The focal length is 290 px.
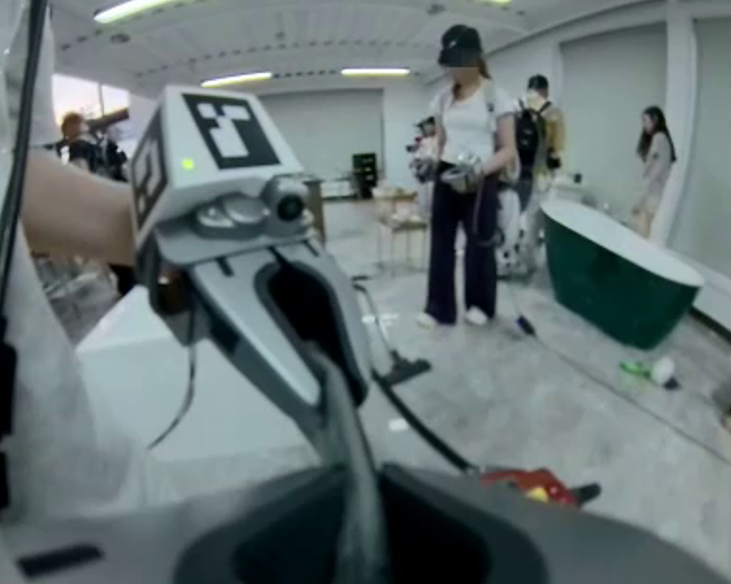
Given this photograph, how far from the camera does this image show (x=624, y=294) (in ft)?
4.514

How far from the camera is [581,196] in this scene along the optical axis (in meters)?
2.844

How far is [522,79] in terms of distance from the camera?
3.393 meters

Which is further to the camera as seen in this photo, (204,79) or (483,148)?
(204,79)

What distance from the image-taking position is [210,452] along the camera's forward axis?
944 millimetres

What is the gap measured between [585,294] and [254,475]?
2.133 metres

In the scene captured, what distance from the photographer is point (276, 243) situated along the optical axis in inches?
7.25

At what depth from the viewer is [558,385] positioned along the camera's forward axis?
3.959ft

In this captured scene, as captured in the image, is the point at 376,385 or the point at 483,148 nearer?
the point at 376,385

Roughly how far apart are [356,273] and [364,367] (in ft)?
7.916

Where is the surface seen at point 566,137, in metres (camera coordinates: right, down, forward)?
(2.478, -1.988, 3.026)

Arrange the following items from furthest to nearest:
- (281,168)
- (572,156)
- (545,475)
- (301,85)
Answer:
(301,85) → (572,156) → (545,475) → (281,168)

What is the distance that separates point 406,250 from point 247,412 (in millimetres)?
2364

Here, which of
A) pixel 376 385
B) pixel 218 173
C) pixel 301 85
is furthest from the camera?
pixel 301 85

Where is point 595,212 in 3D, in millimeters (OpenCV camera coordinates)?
(1858, -692, 1990)

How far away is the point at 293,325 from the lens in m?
0.204

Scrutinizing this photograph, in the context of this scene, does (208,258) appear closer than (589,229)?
Yes

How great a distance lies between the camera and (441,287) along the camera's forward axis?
176.5cm

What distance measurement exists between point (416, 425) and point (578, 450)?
2.159ft

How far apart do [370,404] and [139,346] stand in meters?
0.881

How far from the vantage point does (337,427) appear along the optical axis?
0.375 ft

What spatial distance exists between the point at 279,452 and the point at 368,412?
0.390 m

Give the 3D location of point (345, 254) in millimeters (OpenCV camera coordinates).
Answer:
(-216, -407, 3115)
